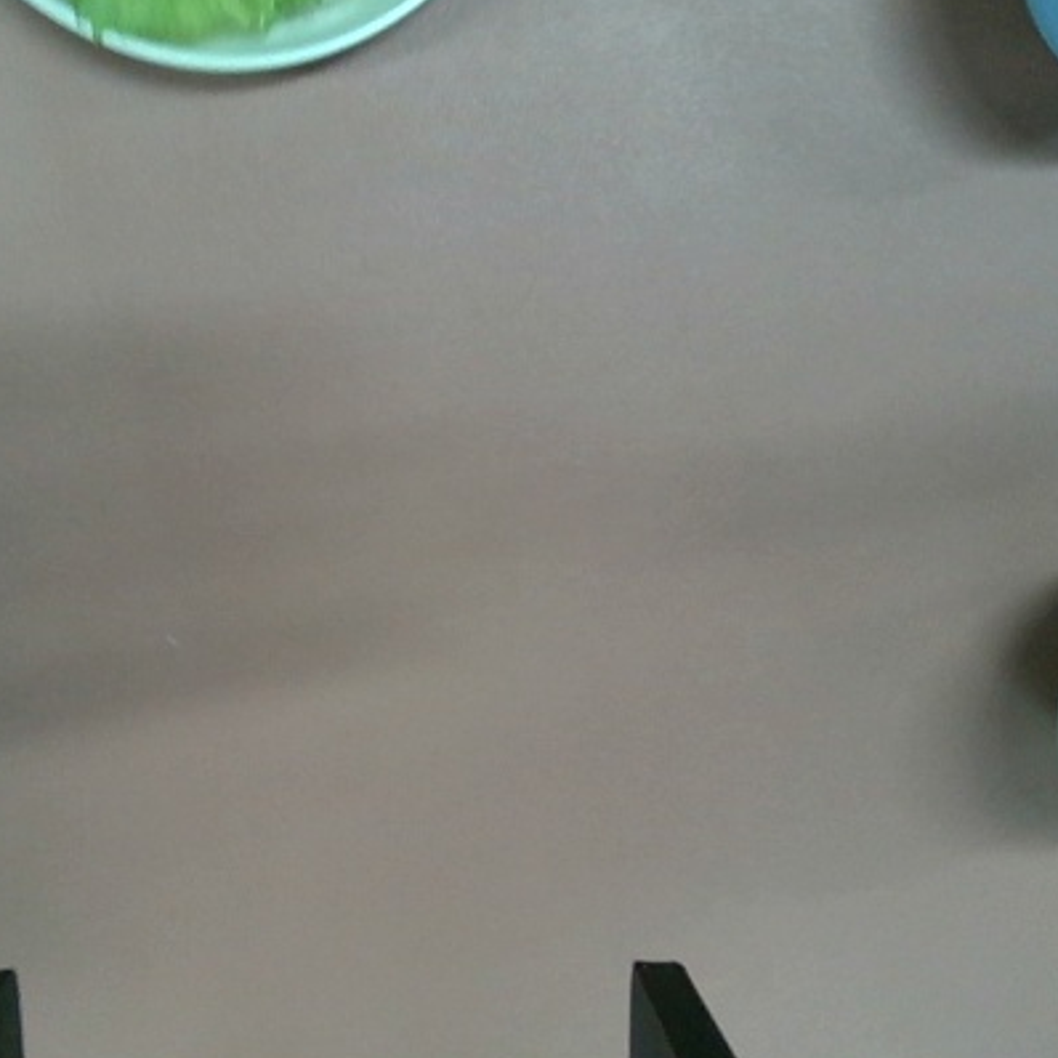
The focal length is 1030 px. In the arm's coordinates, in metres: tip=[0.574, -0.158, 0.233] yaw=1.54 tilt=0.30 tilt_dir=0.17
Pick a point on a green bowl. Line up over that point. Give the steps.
Green bowl: at (232, 54)
Spot straight below the gripper: (327, 522)
Gap right in the picture ≈ -0.023 m
Gap up in the picture ≈ 0.156 m
Picture right, in the arm's axes = (cos(yaw), sin(yaw)) = (cos(1.54), sin(1.54)) = (0.031, 1.000)
Picture up, in the arm's axes = (-sin(yaw), cos(yaw)) = (-1.000, 0.031)
Move = gap right × picture right + gap up × picture up = -0.023 × (0.031, 1.000) + 0.156 × (-1.000, 0.031) = (-0.157, -0.018) m
Goal = tip + move = (0.574, -0.158) + (-0.157, -0.018) = (0.417, -0.176) m
Distance to move = √((-0.157)² + (-0.018)²) = 0.158 m
Lined up already (within 0.02 m)? 0.158 ≥ 0.02, so no
